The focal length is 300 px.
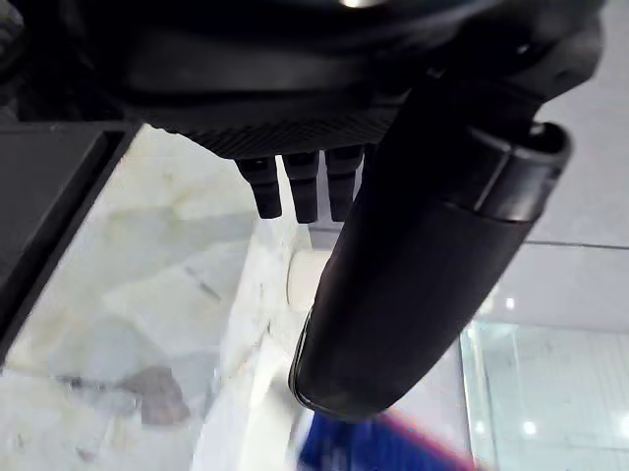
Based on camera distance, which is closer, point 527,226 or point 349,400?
point 527,226

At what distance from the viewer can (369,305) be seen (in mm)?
52

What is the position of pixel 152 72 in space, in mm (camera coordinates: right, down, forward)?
(-26, -26, 44)

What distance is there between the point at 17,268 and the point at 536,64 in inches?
11.44

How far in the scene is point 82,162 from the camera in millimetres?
254

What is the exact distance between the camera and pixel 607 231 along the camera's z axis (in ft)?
1.931

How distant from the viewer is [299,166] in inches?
5.10

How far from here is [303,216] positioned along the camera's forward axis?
0.161 metres

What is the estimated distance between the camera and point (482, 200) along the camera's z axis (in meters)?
0.039

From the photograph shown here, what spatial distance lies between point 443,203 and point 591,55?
3.0cm

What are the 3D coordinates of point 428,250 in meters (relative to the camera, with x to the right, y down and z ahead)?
(0.015, 0.000, 0.044)

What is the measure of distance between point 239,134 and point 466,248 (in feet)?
0.176

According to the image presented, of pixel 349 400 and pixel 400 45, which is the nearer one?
pixel 400 45

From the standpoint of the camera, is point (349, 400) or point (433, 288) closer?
point (433, 288)

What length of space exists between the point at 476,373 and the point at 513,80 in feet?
2.399

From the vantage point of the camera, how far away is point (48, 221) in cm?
22.1

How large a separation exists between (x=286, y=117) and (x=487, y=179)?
0.035 meters

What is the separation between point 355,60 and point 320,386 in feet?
0.211

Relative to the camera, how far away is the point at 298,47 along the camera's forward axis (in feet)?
0.132

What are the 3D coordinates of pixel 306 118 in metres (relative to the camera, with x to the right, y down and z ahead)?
(-0.004, -0.024, 0.055)

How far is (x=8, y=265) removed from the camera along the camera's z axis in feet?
0.661
